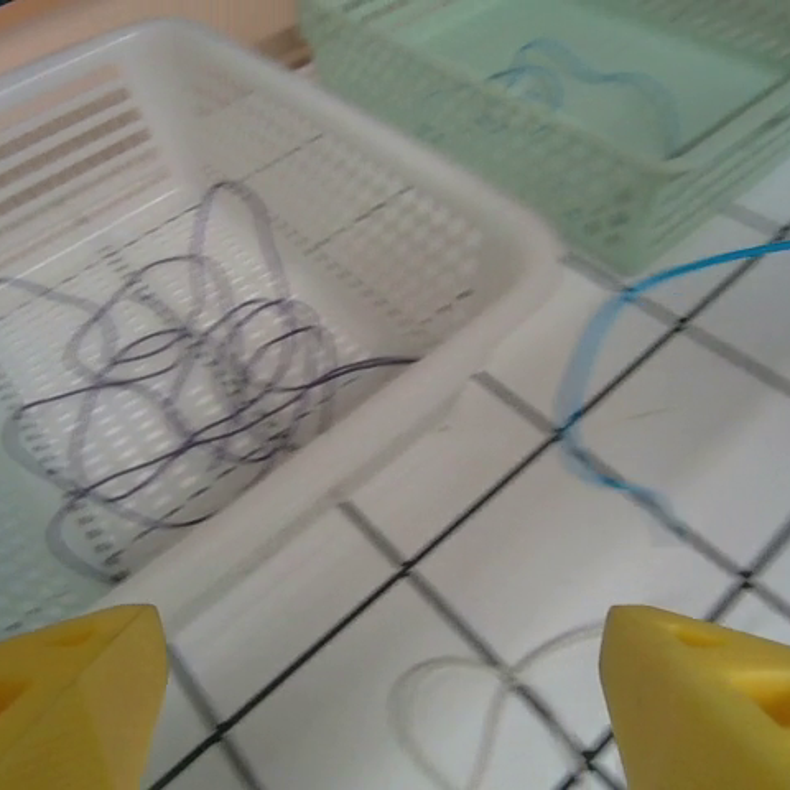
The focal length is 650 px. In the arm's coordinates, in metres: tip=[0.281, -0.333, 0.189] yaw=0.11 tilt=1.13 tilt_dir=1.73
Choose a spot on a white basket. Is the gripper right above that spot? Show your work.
White basket: at (60, 176)
Spot straight below the gripper: below the image
Offset right in the image ≈ -0.222 m
Offset up in the image ≈ 0.342 m
Image right, in the arm's axes = (cos(yaw), sin(yaw)) = (cos(0.11), sin(0.11)) = (0.994, 0.110)
Image up, in the arm's axes = (-sin(yaw), cos(yaw)) = (-0.110, 0.994)
Move = offset right · image right + offset up · image up = -0.222 · (0.994, 0.110) + 0.342 · (-0.110, 0.994) = (-0.258, 0.316) m
New position = tip + move = (0.281, -0.333) + (-0.258, 0.316) = (0.023, -0.017) m
Length of the move = √((-0.258)² + 0.316²) = 0.408 m
Lined up (within 0.02 m)? 0.408 ≥ 0.02, so no
